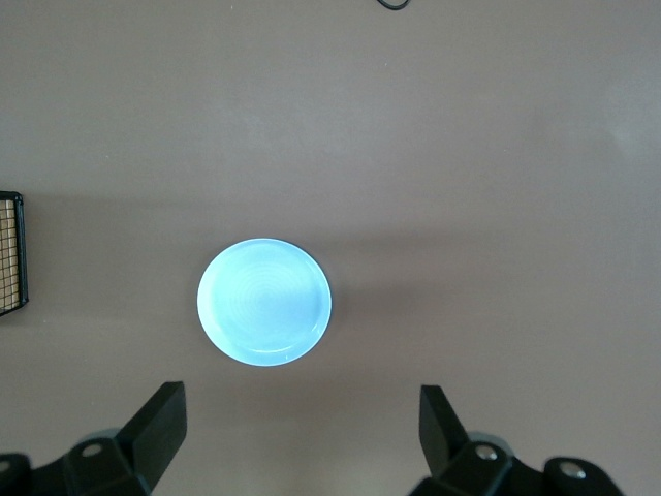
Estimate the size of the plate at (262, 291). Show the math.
Actual span ≈ 18.6 cm
Opposite edges: (197, 302), (331, 302)
Apparent span = 331 - 197 = 134 px
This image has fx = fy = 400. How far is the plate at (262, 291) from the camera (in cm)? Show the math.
Depth = focal length × actual span / apparent span = 400 × 18.6 / 134 = 55.5 cm
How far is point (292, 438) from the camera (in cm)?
61.1
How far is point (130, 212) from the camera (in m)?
0.545
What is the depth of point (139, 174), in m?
0.536
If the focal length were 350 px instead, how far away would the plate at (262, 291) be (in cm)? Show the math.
Depth = focal length × actual span / apparent span = 350 × 18.6 / 134 = 48.6 cm
